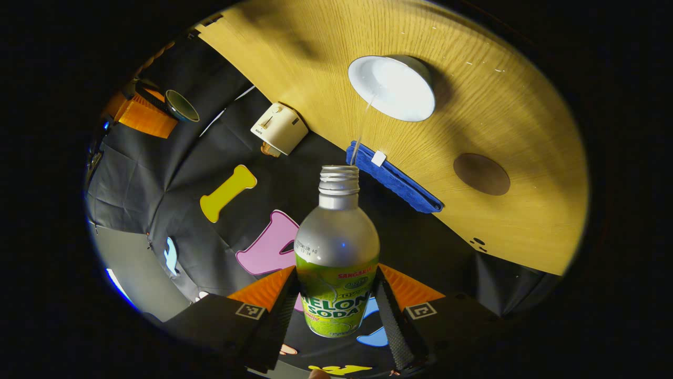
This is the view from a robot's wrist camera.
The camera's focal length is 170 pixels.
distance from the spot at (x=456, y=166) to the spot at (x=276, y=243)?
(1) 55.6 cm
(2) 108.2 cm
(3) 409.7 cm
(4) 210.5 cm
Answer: 1
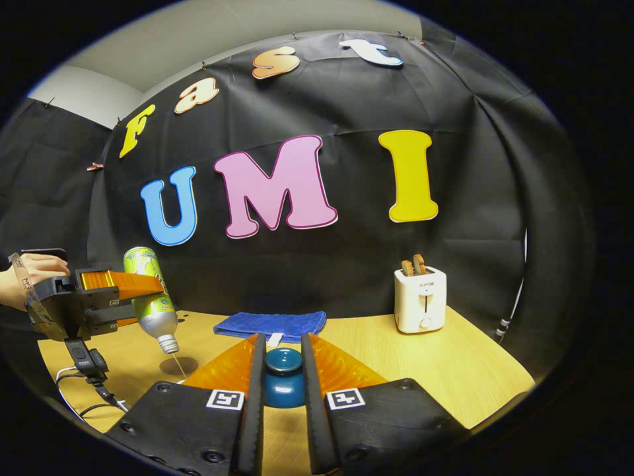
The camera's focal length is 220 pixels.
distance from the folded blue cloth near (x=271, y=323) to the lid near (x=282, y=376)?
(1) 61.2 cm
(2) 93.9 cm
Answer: 1
